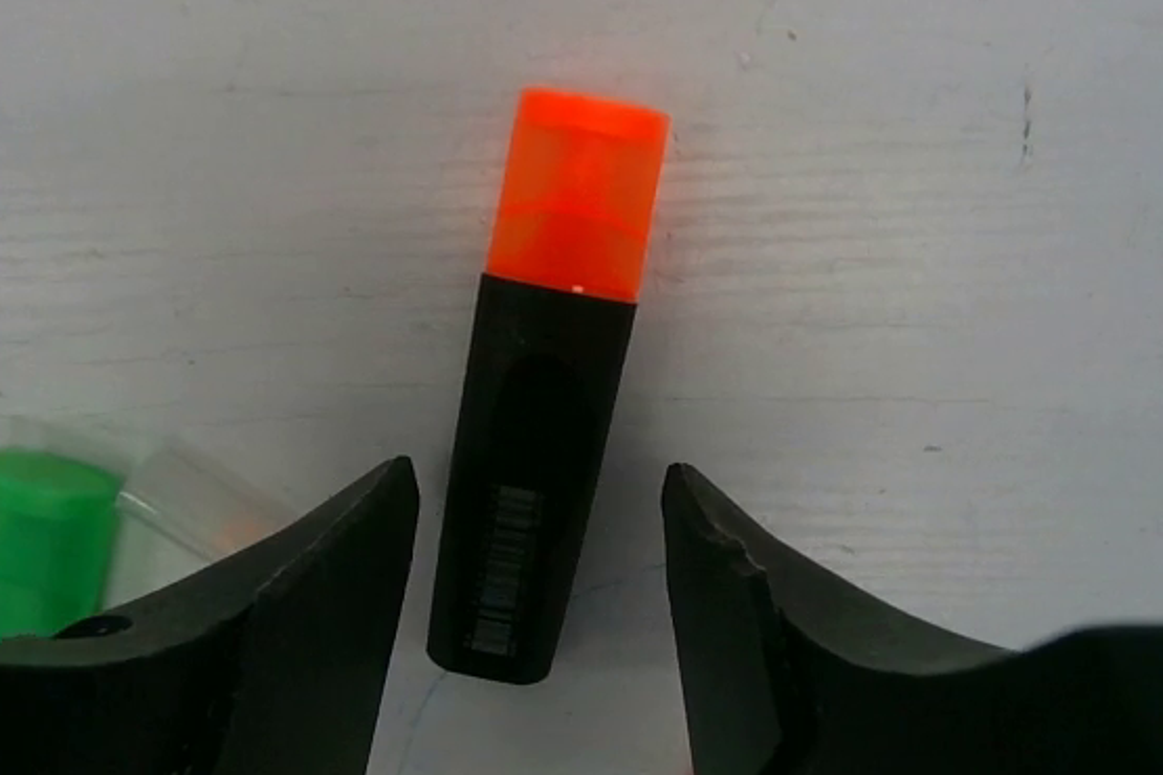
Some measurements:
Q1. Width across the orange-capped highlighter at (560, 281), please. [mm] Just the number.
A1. 26

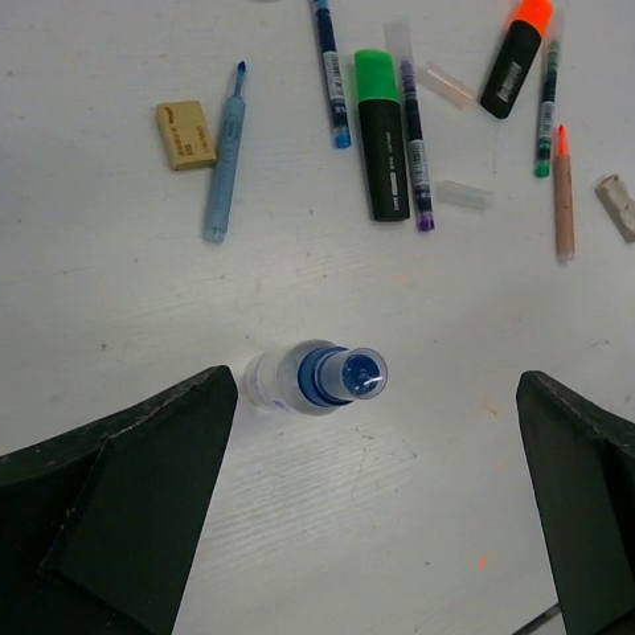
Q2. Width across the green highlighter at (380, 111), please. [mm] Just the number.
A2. 26

